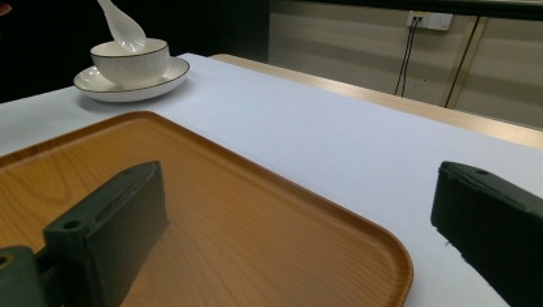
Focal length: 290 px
excess range of the white spoon at (118, 22) relative to the spot at (508, 199) - 35.5 centimeters
depth separation the spot at (189, 157) to the spot at (420, 41) - 93.2 centimeters
larger camera distance the spot at (306, 207) or the spot at (141, 230) - The spot at (306, 207)
